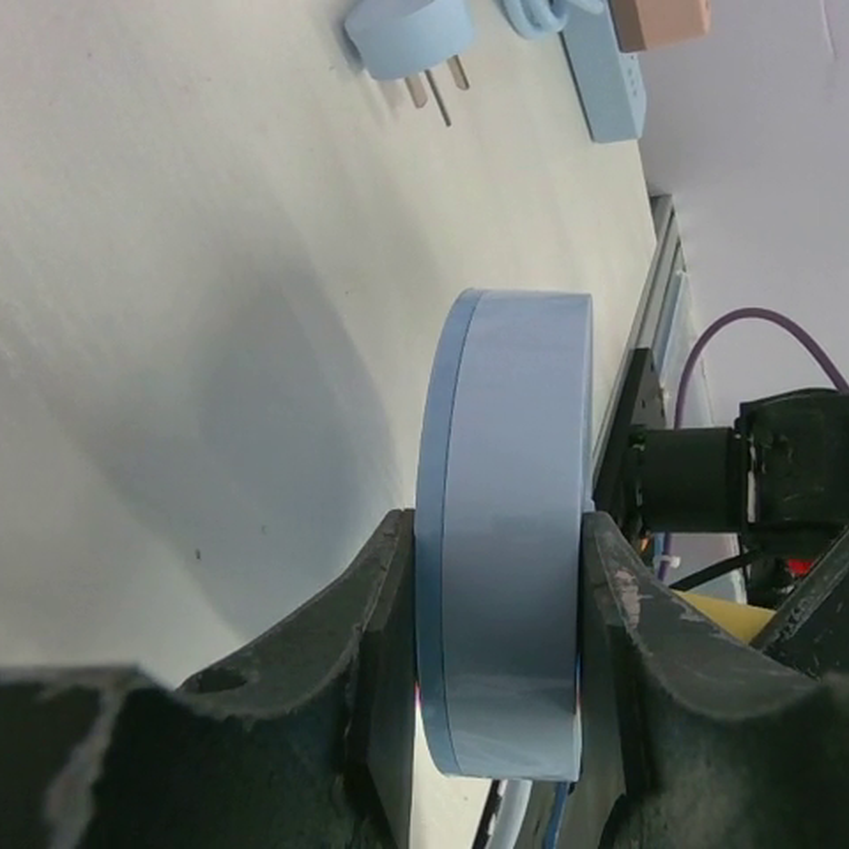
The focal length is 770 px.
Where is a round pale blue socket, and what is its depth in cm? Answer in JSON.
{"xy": [510, 407], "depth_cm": 12.8}
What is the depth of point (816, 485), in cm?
38.6
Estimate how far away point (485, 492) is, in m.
0.123
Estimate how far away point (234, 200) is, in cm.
17.6
